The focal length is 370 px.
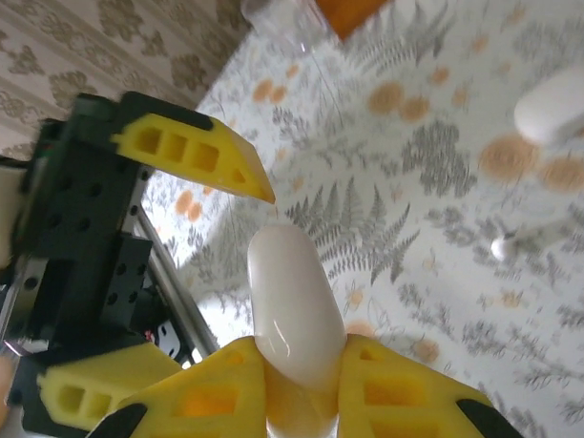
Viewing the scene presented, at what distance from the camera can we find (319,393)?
0.08m

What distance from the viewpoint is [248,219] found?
1.502 ft

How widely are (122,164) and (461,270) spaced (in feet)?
0.80

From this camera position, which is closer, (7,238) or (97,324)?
(7,238)

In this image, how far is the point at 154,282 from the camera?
0.52 meters

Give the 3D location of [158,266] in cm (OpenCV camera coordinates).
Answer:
(-19.4, 6.9, 54.3)

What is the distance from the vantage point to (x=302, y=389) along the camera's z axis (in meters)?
0.08

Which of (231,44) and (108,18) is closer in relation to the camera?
(108,18)

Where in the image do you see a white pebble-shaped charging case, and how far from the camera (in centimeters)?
(293, 304), 8.6 centimeters

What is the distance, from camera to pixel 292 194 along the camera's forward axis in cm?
42.6

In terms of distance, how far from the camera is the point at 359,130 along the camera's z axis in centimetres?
39.8

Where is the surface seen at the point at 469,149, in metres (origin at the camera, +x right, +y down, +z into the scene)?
(0.150, -0.059, 0.312)

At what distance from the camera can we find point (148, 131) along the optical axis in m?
0.15

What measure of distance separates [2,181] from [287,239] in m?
0.12

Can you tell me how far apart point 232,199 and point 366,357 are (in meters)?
0.43

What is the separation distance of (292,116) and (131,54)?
349mm

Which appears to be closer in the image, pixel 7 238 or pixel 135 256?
pixel 7 238

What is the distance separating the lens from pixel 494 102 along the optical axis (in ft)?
1.03
